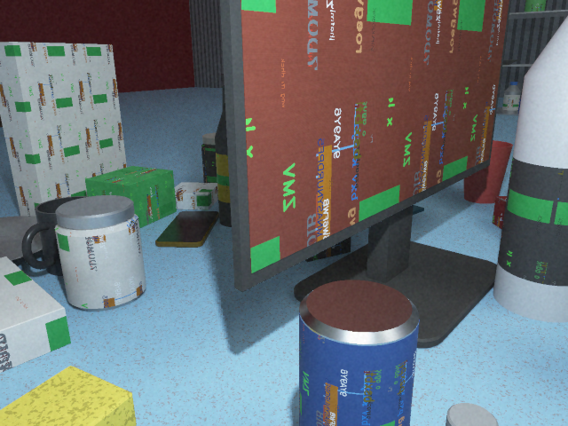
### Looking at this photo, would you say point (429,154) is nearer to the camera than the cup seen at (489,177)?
yes

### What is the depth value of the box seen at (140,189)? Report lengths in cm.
72.3 centimeters

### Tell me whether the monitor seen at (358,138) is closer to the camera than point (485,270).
yes

